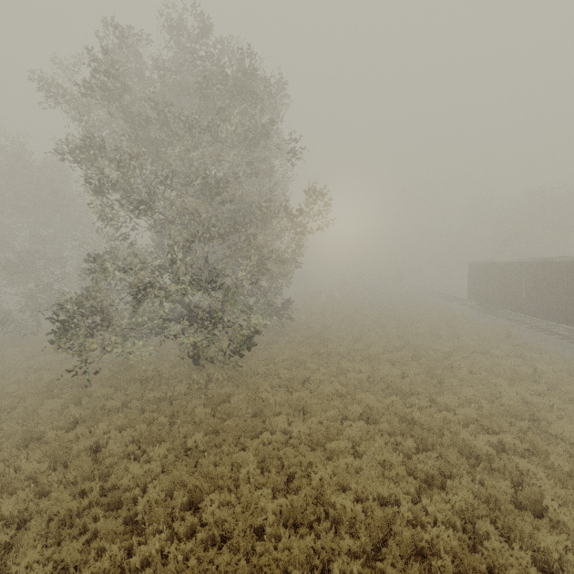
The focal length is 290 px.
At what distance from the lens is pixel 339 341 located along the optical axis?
66.8ft

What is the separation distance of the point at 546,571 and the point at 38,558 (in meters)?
9.20

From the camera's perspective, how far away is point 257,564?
16.6ft

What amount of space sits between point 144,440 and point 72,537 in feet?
9.99

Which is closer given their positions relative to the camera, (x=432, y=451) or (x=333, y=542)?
(x=333, y=542)

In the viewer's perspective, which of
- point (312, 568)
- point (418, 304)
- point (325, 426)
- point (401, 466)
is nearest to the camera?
point (312, 568)

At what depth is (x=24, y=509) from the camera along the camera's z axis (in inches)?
262

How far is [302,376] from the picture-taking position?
45.1 feet

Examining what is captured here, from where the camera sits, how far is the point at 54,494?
23.1 ft

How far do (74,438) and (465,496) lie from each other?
36.3ft

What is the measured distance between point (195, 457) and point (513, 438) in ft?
31.5

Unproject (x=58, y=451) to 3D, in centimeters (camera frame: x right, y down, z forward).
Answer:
(-665, 481, 847)

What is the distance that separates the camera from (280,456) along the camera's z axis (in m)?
8.35

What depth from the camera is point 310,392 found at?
12870 millimetres

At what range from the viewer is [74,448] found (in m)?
8.65

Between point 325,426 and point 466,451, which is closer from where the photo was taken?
point 466,451

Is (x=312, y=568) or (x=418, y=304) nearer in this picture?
(x=312, y=568)

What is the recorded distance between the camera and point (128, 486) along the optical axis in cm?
748

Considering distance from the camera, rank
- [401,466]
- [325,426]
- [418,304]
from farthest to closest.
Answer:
[418,304]
[325,426]
[401,466]

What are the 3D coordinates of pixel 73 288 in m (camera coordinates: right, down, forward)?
(-18.64, 0.16, 25.38)

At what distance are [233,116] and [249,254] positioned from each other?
16.5 ft

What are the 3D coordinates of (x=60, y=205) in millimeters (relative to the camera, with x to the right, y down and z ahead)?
(-20659, -7398, 26561)
